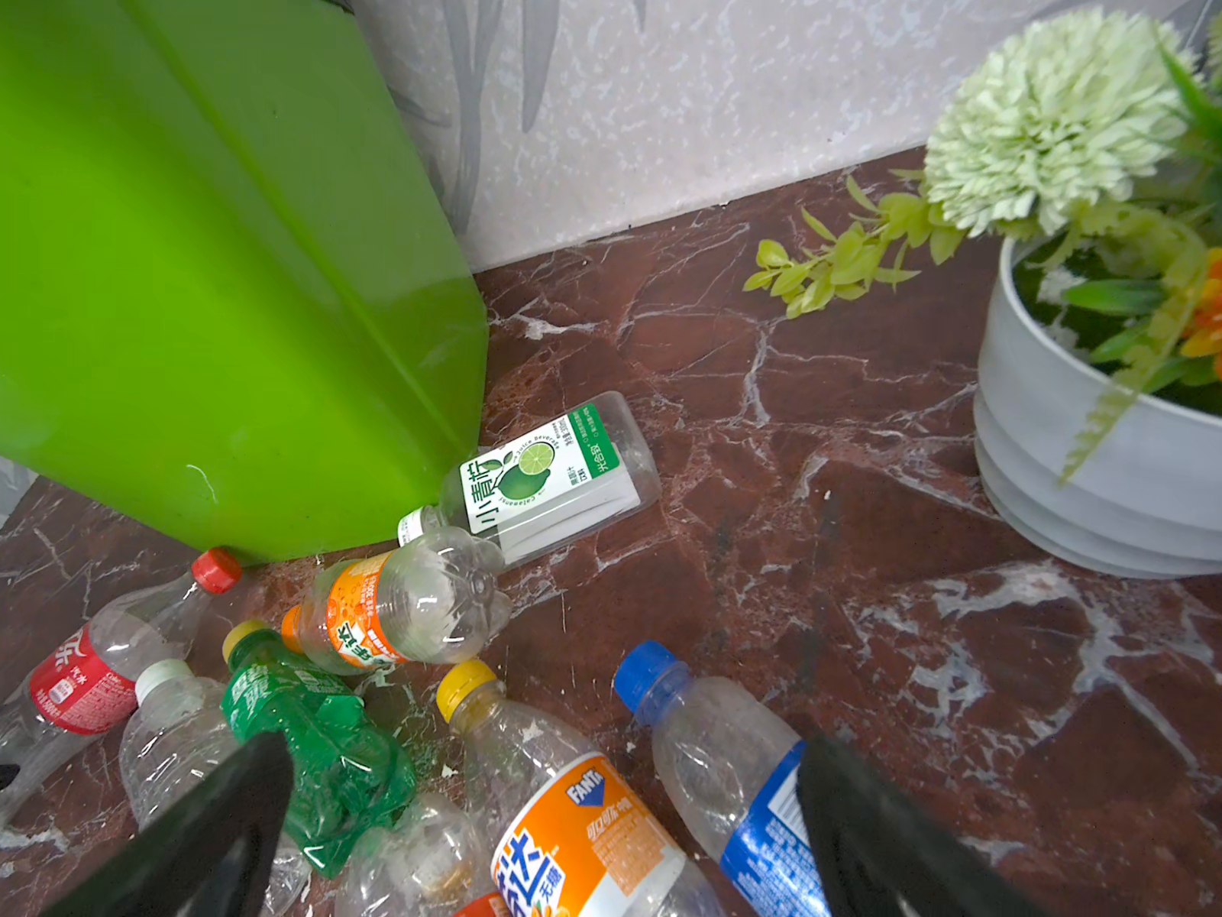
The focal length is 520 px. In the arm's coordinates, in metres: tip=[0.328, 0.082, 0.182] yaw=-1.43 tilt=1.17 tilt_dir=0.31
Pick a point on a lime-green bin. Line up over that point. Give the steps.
Lime-green bin: pixel (146, 272)
Spot straight below the gripper: (665, 828)
Gap right in the image ≈ -0.143 m
Gap up in the image ≈ 0.163 m
Image right, in the arm's axes = (cos(yaw), sin(yaw)) = (cos(-1.43), sin(-1.43)) = (0.140, -0.990)
Image up, in the arm's axes = (-sin(yaw), cos(yaw)) = (0.990, 0.140)
Move = gap right × image right + gap up × image up = -0.143 × (0.140, -0.990) + 0.163 × (0.990, 0.140) = (0.141, 0.164) m
Target = tip + move = (0.328, 0.082) + (0.141, 0.164) = (0.469, 0.246) m
Distance to move = √(0.141² + 0.164²) = 0.216 m
Lined up before the move (within 0.02 m)? 0.216 ≥ 0.02, so no
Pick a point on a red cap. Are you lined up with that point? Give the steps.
Red cap: pixel (217, 568)
Spot straight below the gripper: (665, 828)
Gap right in the image ≈ -0.301 m
Gap up in the image ≈ 0.162 m
Image right, in the arm's axes = (cos(yaw), sin(yaw)) = (cos(-1.43), sin(-1.43)) = (0.140, -0.990)
Image up, in the arm's axes = (-sin(yaw), cos(yaw)) = (0.990, 0.140)
Move = gap right × image right + gap up × image up = -0.301 × (0.140, -0.990) + 0.162 × (0.990, 0.140) = (0.118, 0.321) m
Target = tip + move = (0.328, 0.082) + (0.118, 0.321) = (0.446, 0.403) m
Distance to move = √(0.118² + 0.321²) = 0.342 m
Lined up (within 0.02 m)? 0.342 ≥ 0.02, so no
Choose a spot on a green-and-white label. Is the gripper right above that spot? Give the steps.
Green-and-white label: pixel (564, 453)
Spot straight below the gripper: (665, 828)
Gap right in the image ≈ -0.031 m
Gap up in the image ≈ 0.174 m
Image right, in the arm's axes = (cos(yaw), sin(yaw)) = (cos(-1.43), sin(-1.43)) = (0.140, -0.990)
Image up, in the arm's axes = (-sin(yaw), cos(yaw)) = (0.990, 0.140)
Move = gap right × image right + gap up × image up = -0.031 × (0.140, -0.990) + 0.174 × (0.990, 0.140) = (0.168, 0.055) m
Target = tip + move = (0.328, 0.082) + (0.168, 0.055) = (0.496, 0.137) m
Distance to move = √(0.168² + 0.055²) = 0.177 m
Lined up (within 0.02 m)? 0.177 ≥ 0.02, so no
